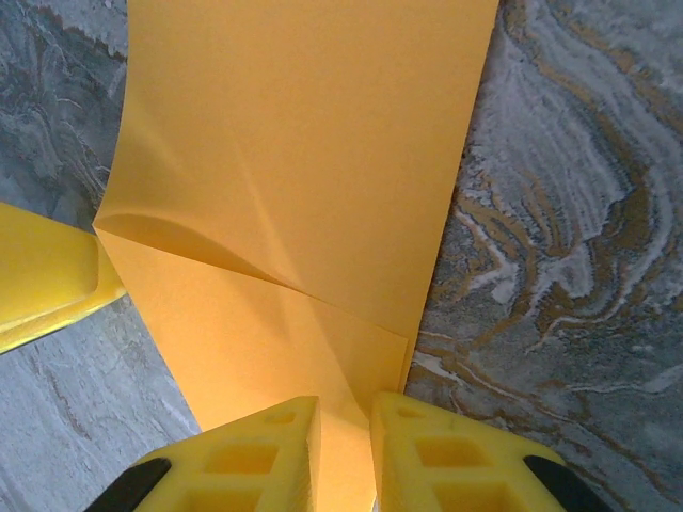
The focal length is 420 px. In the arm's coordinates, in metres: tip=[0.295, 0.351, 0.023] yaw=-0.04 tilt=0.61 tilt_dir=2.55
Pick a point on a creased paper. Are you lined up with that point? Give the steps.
Creased paper: at (299, 160)
Where the gripper would land, going straight down: (355, 406)
Offset right in the picture ≈ -0.012 m
Offset up in the picture ≈ 0.057 m
Picture right, in the arm's axes = (cos(yaw), sin(yaw)) = (cos(-0.04), sin(-0.04)) = (0.999, -0.040)
Picture up, in the arm's axes = (-sin(yaw), cos(yaw)) = (0.040, 0.999)
Move = offset right · picture right + offset up · picture up = -0.012 · (0.999, -0.040) + 0.057 · (0.040, 0.999) = (-0.010, 0.057) m
New position = tip + move = (0.295, 0.351) + (-0.010, 0.057) = (0.285, 0.408) m
Length of the move = √((-0.010)² + 0.057²) = 0.058 m
Lined up (within 0.02 m)? 0.058 ≥ 0.02, so no
